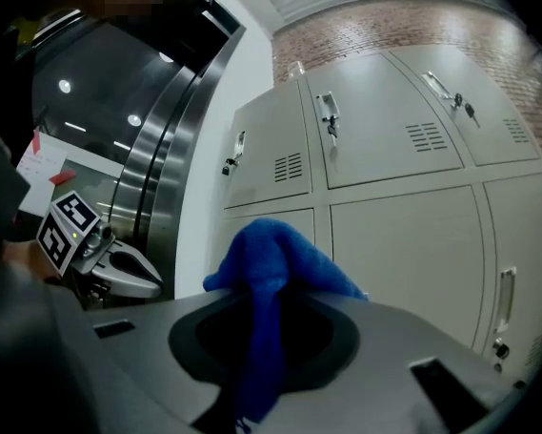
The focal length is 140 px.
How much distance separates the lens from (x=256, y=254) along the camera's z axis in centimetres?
9.3

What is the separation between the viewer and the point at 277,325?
88mm

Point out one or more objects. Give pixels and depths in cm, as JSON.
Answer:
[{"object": "doors", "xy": [399, 247], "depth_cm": 17.1}, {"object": "cloth", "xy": [271, 276], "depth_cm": 8.9}]

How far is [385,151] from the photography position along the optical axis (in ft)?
0.666

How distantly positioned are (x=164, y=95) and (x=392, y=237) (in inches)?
37.07

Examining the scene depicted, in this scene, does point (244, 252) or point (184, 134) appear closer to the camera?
point (244, 252)

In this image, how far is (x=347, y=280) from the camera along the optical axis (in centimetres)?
8.5

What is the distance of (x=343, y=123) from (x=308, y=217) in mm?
215

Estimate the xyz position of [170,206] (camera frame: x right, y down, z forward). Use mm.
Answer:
(-252, -25, 314)

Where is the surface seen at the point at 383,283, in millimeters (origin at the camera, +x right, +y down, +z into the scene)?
(167, 100, 173)

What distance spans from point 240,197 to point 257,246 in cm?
29.6

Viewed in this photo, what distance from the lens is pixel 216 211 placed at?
420 millimetres

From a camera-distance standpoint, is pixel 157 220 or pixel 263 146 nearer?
pixel 157 220

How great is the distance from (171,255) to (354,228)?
396mm

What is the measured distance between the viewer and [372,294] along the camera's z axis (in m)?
0.178

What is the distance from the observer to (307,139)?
0.978 ft

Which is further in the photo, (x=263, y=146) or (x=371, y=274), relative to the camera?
(x=263, y=146)

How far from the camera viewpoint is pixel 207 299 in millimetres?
69
